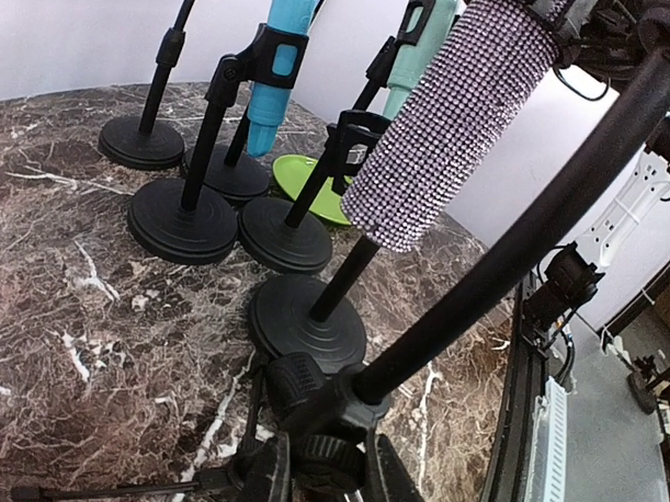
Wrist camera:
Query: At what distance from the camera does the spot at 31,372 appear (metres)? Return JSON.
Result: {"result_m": 0.18}
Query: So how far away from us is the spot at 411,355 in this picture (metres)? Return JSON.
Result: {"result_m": 0.09}
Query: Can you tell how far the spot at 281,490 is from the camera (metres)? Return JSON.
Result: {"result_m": 0.07}
